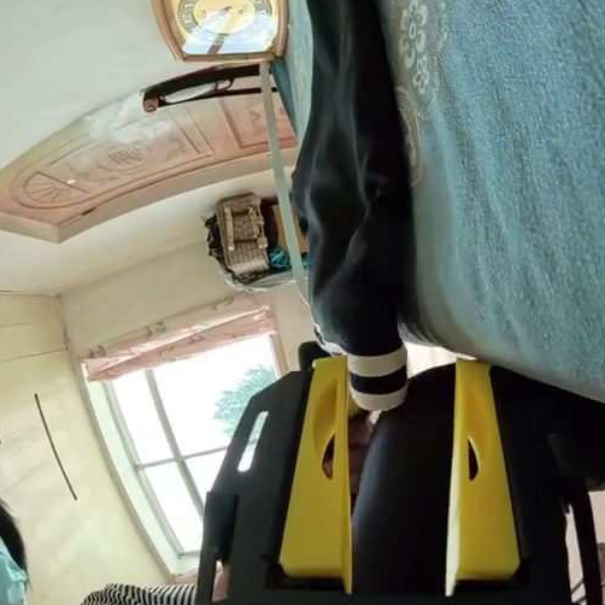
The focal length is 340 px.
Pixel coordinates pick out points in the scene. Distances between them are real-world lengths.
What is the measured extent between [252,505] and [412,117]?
17.6cm

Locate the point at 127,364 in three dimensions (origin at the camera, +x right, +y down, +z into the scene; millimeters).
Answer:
(-1877, 561, 3386)

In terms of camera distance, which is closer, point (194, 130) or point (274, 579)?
point (274, 579)

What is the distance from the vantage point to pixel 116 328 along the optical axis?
3351 millimetres

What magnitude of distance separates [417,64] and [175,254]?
11.218ft

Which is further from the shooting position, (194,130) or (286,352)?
(286,352)

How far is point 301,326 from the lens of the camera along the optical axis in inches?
130.01

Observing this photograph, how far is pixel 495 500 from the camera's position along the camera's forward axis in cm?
5.5

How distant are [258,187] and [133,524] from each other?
12.896 feet

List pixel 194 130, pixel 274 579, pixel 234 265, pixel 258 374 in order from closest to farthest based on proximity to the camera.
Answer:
1. pixel 274 579
2. pixel 194 130
3. pixel 234 265
4. pixel 258 374

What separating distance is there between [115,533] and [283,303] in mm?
3172

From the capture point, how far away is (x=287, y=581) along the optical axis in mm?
52

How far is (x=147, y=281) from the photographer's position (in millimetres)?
3311

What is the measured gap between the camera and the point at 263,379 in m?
3.462

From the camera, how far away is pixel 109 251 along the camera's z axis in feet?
9.229

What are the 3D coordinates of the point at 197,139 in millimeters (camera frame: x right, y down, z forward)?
(-614, -898, 1789)

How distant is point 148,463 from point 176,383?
3.655 ft

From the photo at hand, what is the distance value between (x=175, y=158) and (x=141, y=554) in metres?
4.135

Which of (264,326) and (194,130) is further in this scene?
(264,326)

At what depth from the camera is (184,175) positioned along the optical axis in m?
2.196

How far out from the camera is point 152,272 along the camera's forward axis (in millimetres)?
3303

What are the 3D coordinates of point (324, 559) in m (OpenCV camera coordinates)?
(0.001, 0.049, 0.053)

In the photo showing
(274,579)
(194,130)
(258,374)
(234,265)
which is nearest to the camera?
(274,579)
